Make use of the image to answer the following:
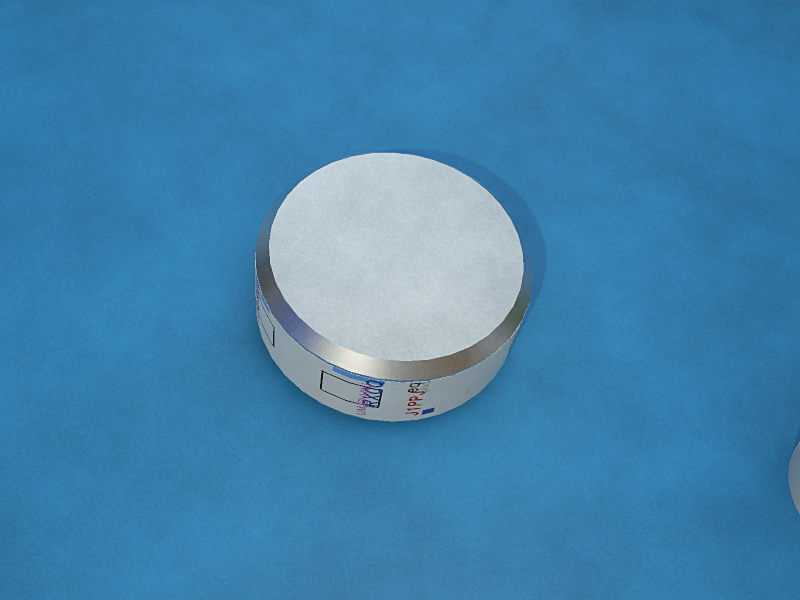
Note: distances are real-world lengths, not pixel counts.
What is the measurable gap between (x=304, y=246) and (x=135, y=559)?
10.0cm

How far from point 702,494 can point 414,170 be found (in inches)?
5.31

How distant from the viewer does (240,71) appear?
36.1cm

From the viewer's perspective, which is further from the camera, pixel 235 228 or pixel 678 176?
pixel 678 176

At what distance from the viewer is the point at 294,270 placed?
0.271m

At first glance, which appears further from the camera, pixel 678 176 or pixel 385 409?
pixel 678 176

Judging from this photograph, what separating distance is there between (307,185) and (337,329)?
0.173ft

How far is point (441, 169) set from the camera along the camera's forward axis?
29.9cm

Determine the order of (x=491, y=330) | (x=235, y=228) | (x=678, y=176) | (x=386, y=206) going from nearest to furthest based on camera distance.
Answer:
(x=491, y=330)
(x=386, y=206)
(x=235, y=228)
(x=678, y=176)

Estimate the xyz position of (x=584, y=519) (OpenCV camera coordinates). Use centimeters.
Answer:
(5.5, 6.5, 27.7)

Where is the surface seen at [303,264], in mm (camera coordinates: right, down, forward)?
(-28, -10, 272)

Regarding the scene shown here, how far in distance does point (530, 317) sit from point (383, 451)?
2.81 inches

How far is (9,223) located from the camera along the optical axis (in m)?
0.310

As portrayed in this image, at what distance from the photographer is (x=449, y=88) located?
0.370 m

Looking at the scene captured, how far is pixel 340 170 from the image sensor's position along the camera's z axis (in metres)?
0.294

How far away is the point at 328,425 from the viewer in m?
0.284

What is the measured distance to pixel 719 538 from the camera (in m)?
0.279
